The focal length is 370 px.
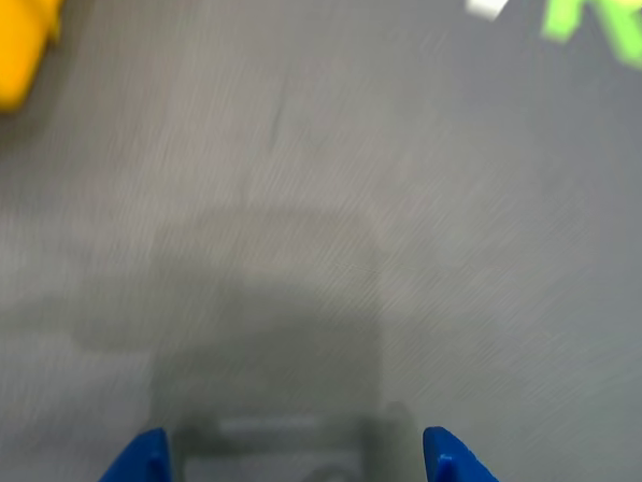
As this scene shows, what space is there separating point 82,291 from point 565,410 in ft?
0.487

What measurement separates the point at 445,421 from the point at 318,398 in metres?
0.040

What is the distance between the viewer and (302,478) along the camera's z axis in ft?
0.339

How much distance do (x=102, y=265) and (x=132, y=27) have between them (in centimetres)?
7.0

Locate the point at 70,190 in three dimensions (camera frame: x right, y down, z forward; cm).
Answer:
(-6.8, -1.4, 10.1)

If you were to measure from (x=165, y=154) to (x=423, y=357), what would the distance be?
0.317ft

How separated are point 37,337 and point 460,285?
120 millimetres

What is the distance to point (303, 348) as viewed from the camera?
107 mm

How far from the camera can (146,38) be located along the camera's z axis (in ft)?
0.360

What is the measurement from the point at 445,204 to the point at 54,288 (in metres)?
0.115

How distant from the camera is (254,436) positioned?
10.2cm

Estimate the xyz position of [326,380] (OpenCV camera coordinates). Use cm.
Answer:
(0.2, 4.0, 10.7)

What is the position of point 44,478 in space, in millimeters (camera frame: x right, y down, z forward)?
(-71, 61, 92)

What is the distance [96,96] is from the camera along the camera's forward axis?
0.105m

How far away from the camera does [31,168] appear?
10.0 cm

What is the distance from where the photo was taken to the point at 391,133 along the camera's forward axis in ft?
0.390

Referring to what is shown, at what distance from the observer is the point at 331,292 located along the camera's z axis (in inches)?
4.34

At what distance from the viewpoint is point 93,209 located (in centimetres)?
10.1
